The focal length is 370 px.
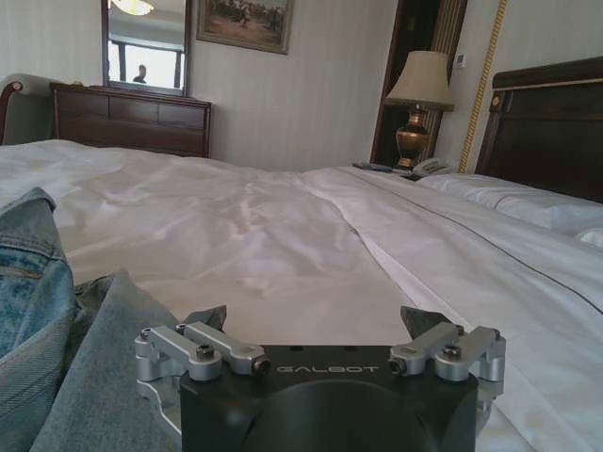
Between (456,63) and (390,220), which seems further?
(456,63)

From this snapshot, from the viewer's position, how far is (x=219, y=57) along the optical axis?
325.2cm

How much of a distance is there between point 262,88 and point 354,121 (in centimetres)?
94.0

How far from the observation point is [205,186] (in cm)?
109.0

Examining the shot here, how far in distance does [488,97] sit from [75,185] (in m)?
2.06

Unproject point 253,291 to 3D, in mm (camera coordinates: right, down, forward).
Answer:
(-59, 85, 499)

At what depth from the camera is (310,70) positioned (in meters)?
3.40

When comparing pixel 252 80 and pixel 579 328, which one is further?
pixel 252 80

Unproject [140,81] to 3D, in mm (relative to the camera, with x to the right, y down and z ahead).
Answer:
(-1367, -1287, 3192)

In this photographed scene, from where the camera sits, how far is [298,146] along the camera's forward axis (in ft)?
11.79

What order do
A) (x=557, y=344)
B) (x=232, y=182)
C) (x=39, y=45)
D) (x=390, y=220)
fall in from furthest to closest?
(x=39, y=45), (x=232, y=182), (x=390, y=220), (x=557, y=344)

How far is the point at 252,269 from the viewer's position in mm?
563

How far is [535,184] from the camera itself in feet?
5.37

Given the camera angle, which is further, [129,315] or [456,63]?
[456,63]

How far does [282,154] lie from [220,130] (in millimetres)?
628

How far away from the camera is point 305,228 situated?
757 mm

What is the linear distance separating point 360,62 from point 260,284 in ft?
11.21

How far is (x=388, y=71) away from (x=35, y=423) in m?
3.71

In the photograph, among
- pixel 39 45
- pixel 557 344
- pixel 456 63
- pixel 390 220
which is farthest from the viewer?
pixel 39 45

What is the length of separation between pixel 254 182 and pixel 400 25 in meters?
2.76

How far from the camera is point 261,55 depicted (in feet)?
10.83

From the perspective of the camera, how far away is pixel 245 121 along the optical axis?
11.312 ft

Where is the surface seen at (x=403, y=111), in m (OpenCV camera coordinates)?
(1.000, -1.107, 3.467)
